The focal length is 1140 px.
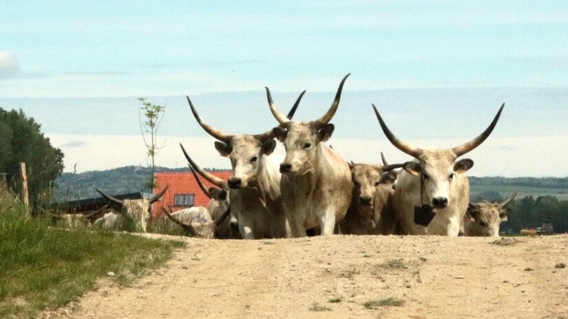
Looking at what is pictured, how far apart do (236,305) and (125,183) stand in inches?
1690

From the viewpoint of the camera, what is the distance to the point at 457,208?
1786 cm

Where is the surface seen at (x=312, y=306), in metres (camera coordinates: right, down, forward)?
(0.28, 1.43, 11.09)

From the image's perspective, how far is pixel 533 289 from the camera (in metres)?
11.6

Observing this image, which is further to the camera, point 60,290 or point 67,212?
point 67,212

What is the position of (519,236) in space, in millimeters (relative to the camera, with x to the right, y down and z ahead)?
(3151, 1036, 15211)

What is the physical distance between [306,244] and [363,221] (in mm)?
3697

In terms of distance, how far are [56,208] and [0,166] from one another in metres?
58.5

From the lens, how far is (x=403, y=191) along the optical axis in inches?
715

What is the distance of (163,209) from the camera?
61.0 ft

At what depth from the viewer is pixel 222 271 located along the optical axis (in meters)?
13.0

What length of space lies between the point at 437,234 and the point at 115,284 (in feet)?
22.7

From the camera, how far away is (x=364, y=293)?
11594 mm

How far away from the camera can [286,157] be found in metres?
17.2

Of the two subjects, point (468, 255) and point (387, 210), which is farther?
point (387, 210)

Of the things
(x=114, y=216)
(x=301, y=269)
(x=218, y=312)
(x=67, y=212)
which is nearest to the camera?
(x=218, y=312)

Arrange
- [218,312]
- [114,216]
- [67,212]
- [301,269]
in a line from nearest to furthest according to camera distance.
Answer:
[218,312] → [301,269] → [67,212] → [114,216]

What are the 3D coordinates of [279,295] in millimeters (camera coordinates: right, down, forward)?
(-42, 1396, 11609)

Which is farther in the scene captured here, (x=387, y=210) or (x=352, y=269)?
(x=387, y=210)

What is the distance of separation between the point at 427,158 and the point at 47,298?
7779 millimetres

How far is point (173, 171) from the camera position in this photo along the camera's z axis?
72312mm

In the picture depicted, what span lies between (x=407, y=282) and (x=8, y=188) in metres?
8.93

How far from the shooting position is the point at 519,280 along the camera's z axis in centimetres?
1204
